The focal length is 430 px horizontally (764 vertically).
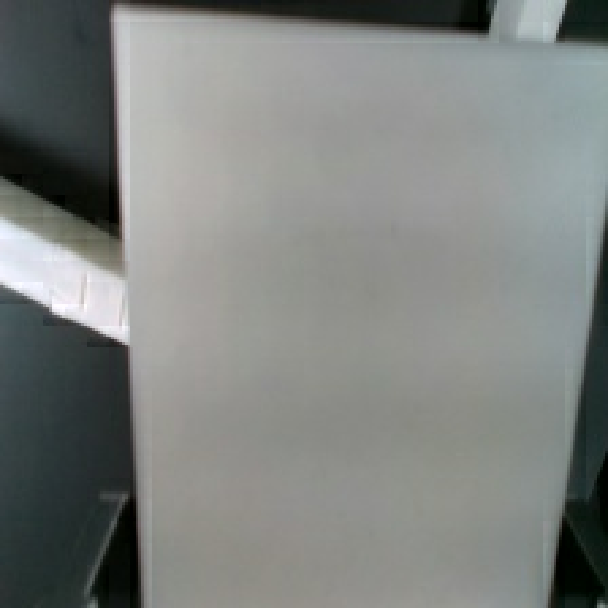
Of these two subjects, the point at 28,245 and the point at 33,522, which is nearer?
the point at 28,245

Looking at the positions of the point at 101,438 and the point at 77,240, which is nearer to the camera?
the point at 77,240

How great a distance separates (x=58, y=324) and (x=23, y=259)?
0.042 metres

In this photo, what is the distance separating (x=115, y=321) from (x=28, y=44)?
0.091 meters

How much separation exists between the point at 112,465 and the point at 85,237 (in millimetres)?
88

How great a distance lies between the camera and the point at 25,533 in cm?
27.4

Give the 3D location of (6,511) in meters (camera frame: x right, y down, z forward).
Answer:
(-0.190, 0.075, 0.269)

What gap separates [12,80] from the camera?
22.3 centimetres

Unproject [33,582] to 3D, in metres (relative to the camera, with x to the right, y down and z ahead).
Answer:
(-0.180, 0.105, 0.281)

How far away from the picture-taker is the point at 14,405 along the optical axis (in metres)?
0.256

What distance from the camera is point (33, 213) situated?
0.220 m

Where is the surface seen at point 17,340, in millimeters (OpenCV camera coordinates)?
(-168, 14, 248)

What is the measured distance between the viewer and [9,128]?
0.748 feet

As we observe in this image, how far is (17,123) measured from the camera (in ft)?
0.747

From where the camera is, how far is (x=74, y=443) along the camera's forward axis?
10.44 inches

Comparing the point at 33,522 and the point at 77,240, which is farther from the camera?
the point at 33,522

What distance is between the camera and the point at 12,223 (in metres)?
0.209

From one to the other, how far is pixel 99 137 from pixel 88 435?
10.4 centimetres

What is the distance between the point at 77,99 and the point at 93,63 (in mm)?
14

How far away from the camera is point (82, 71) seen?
0.226m

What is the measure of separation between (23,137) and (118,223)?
0.053 metres
